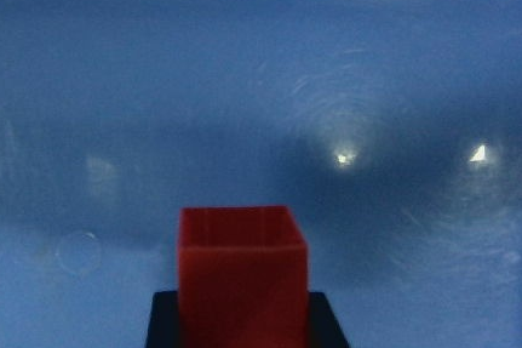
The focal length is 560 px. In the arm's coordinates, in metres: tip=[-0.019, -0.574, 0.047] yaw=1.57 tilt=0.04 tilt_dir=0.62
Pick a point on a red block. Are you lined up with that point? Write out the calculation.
Red block: pixel (241, 294)
Spot straight below the gripper: (245, 320)
Offset right in the image ≈ -0.003 m
Offset up in the image ≈ 0.015 m
Image right, in the arm's axes = (cos(yaw), sin(yaw)) = (cos(1.57), sin(1.57)) = (0.001, 1.000)
Image up, in the arm's axes = (-sin(yaw), cos(yaw)) = (-1.000, 0.001)
Move = offset right × image right + offset up × image up = -0.003 × (0.001, 1.000) + 0.015 × (-1.000, 0.001) = (-0.015, -0.003) m
Target = tip + move = (-0.019, -0.574) + (-0.015, -0.003) = (-0.034, -0.577) m
Length of the move = √((-0.015)² + (-0.003)²) = 0.015 m
Lined up (within 0.02 m)? 0.015 < 0.02, so yes
